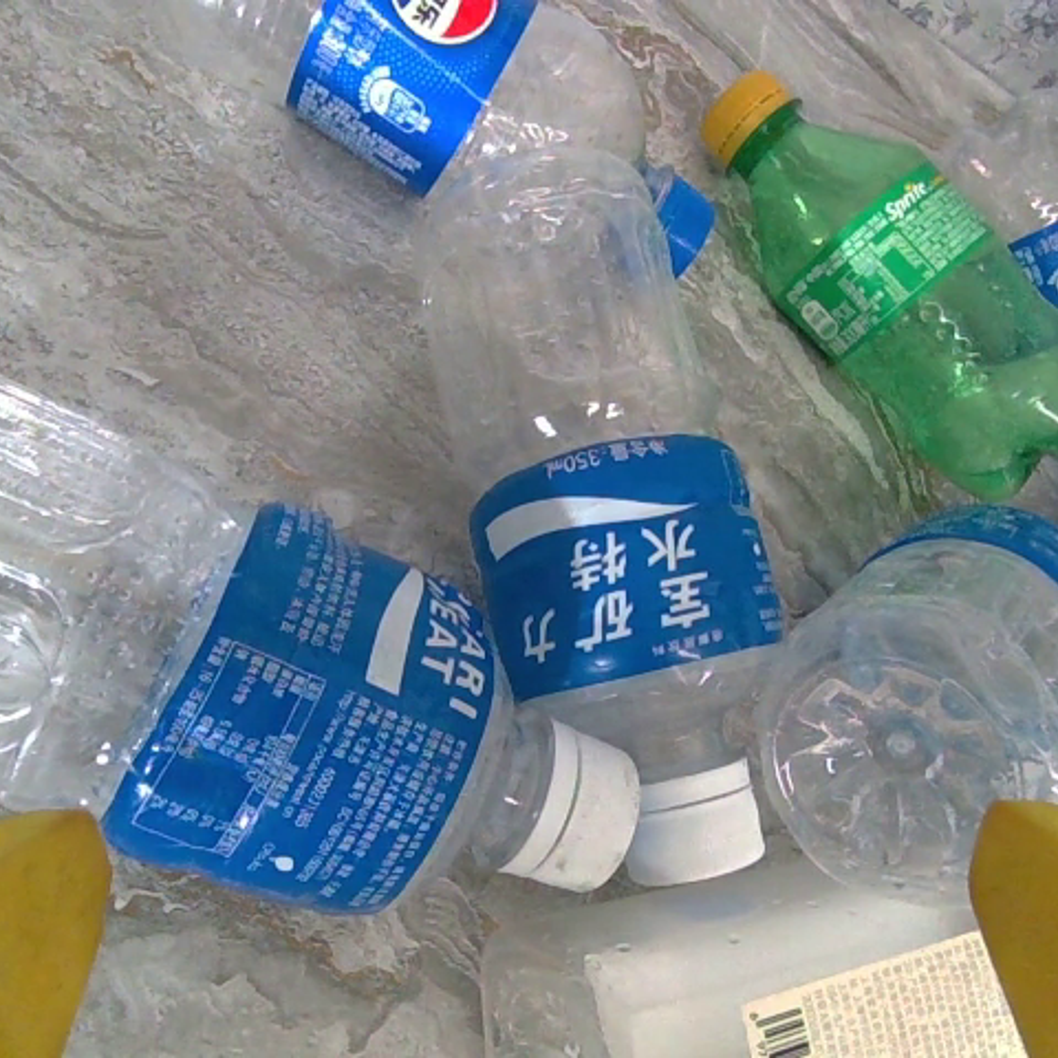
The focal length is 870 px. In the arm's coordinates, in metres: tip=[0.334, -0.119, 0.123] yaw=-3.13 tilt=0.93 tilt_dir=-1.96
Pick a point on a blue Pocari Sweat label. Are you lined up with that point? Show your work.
Blue Pocari Sweat label: pixel (281, 717)
Going straight down, the gripper lands at: (387, 861)
Error right in the image ≈ -0.020 m
Error up in the image ≈ 0.020 m
Image right, in the arm's axes = (cos(yaw), sin(yaw)) = (cos(-3.13), sin(-3.13)) = (-1.000, -0.012)
Image up, in the arm's axes = (-sin(yaw), cos(yaw)) = (0.012, -1.000)
Move = error right * image right + error up * image up = -0.020 * (-1.000, -0.012) + 0.020 * (0.012, -1.000) = (0.020, -0.020) m
Target = tip + move = (0.334, -0.119) + (0.020, -0.020) = (0.354, -0.139) m
Length of the move = sqrt(0.020^2 + (-0.020)^2) = 0.028 m
Lined up (within 0.02 m)? 0.028 >= 0.02, so no
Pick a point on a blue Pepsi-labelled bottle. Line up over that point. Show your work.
Blue Pepsi-labelled bottle: pixel (422, 54)
Going straight down, the gripper lands at: (387, 861)
Error right in the image ≈ -0.003 m
Error up in the image ≈ 0.174 m
Image right, in the arm's axes = (cos(yaw), sin(yaw)) = (cos(-3.13), sin(-3.13)) = (-1.000, -0.012)
Image up, in the arm's axes = (-sin(yaw), cos(yaw)) = (0.012, -1.000)
Move = error right * image right + error up * image up = -0.003 * (-1.000, -0.012) + 0.174 * (0.012, -1.000) = (0.005, -0.174) m
Target = tip + move = (0.334, -0.119) + (0.005, -0.174) = (0.339, -0.293) m
Length of the move = sqrt(0.005^2 + (-0.174)^2) = 0.174 m
Lined up already (within 0.02 m)? 0.174 >= 0.02, so no
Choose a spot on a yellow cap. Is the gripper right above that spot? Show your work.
Yellow cap: pixel (748, 117)
Going straight down, the gripper lands at: (387, 861)
Error right in the image ≈ 0.113 m
Error up in the image ≈ 0.228 m
Image right, in the arm's axes = (cos(yaw), sin(yaw)) = (cos(-3.13), sin(-3.13)) = (-1.000, -0.012)
Image up, in the arm's axes = (-sin(yaw), cos(yaw)) = (0.012, -1.000)
Move = error right * image right + error up * image up = 0.113 * (-1.000, -0.012) + 0.228 * (0.012, -1.000) = (-0.110, -0.229) m
Target = tip + move = (0.334, -0.119) + (-0.110, -0.229) = (0.224, -0.348) m
Length of the move = sqrt((-0.110)^2 + (-0.229)^2) = 0.254 m
Lined up (within 0.02 m)? 0.254 >= 0.02, so no
